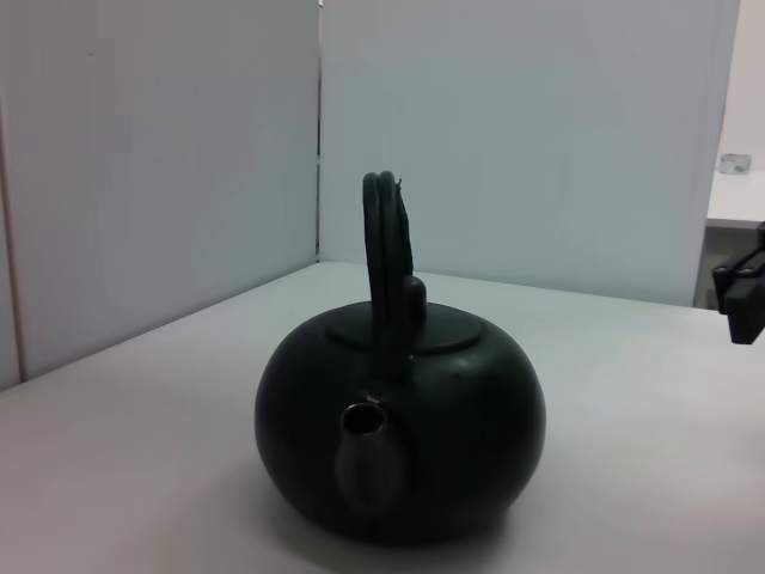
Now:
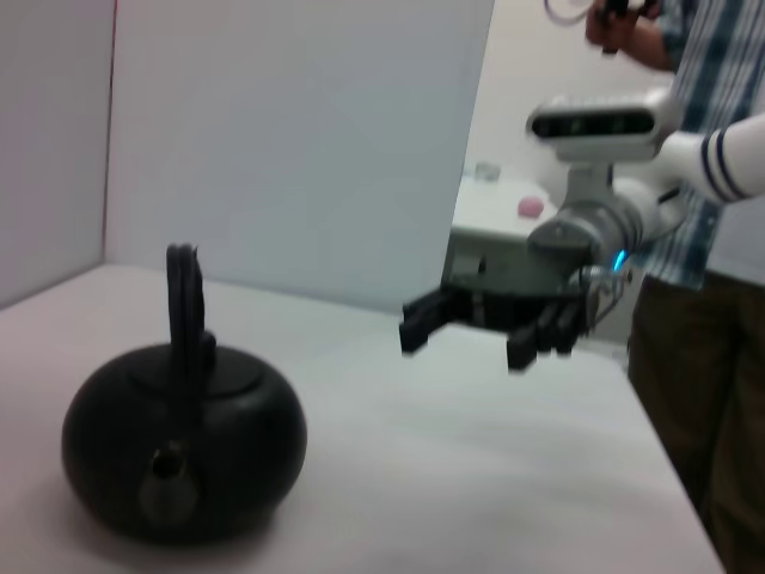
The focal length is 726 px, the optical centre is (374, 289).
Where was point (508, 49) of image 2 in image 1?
[753, 28]
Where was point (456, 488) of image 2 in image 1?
[758, 498]
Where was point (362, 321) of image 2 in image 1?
[602, 309]
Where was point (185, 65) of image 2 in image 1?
[393, 42]
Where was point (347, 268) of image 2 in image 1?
[579, 250]
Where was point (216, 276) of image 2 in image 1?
[432, 269]
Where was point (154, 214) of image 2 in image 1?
hidden
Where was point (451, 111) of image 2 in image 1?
[705, 48]
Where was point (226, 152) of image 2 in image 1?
[437, 131]
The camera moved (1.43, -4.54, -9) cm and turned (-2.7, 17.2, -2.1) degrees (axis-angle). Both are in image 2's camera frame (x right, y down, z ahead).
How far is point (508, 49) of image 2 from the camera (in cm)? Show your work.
In image 1: (753, 28)
Lens distortion: small
Corrected for the turn = (753, 28) rotated by (2.7, -17.2, 2.1) degrees = (519, 27)
Parallax in y = 27 - 49 = -22 px
Pixels from centre = 27 - 289 = -262 px
Depth = (focal length × move down - pixels from centre × move ahead) / parallax = (726 × (-4.54) - (-262) × (-9)) / (-22) = (-3296.04 - 2358) / (-22) = -5654.04 / (-22) = 257.0 cm
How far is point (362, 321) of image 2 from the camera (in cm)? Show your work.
In image 1: (602, 309)
Lens distortion: small
Corrected for the turn = (602, 309) rotated by (2.7, -17.2, 2.1) degrees = (377, 278)
Parallax in y = 278 - 321 = -43 px
Pixels from centre = 278 - 289 = -11 px
Depth = (focal length × move down - pixels from centre × move ahead) / parallax = (726 × (-4.54) - (-11) × (-9)) / (-43) = (-3296.04 - 99) / (-43) = -3395.04 / (-43) = 79.0 cm
